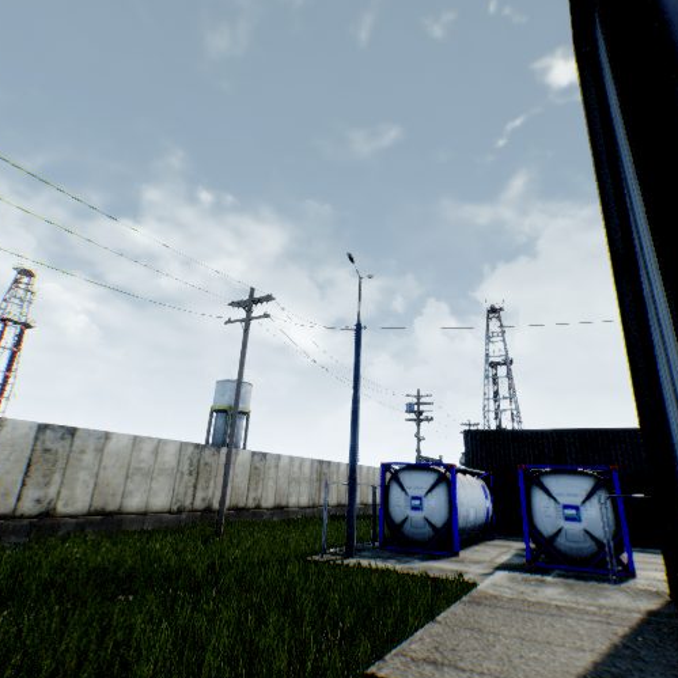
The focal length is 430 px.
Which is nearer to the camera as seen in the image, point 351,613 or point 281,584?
point 351,613

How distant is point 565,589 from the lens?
824 cm

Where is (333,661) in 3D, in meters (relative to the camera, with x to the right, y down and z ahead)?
(-0.05, 3.64, 5.19)

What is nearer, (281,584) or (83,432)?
(281,584)

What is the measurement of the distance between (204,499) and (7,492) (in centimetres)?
839

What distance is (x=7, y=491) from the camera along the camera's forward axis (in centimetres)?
1410

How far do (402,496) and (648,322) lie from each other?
11.4 m

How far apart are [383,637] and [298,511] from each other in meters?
21.6

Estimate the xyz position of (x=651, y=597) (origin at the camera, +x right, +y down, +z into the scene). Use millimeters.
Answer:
(5537, 4538, 7865)

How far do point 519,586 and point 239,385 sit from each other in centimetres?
1193

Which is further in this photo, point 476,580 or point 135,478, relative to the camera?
point 135,478

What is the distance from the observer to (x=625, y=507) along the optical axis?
21.5 meters

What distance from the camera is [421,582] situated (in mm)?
10179

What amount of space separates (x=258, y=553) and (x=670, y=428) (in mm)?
11433

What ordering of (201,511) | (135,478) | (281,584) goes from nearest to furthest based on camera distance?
(281,584)
(135,478)
(201,511)

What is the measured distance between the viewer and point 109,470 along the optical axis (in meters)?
17.0

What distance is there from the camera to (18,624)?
6.04 metres

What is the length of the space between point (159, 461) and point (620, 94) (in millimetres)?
19498

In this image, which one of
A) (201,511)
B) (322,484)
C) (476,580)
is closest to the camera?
(476,580)

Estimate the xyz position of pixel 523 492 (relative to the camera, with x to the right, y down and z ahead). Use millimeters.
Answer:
(6225, 5109, 14819)

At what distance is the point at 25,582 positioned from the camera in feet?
26.5

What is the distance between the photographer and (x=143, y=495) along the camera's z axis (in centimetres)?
1819

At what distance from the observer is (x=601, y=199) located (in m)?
8.88
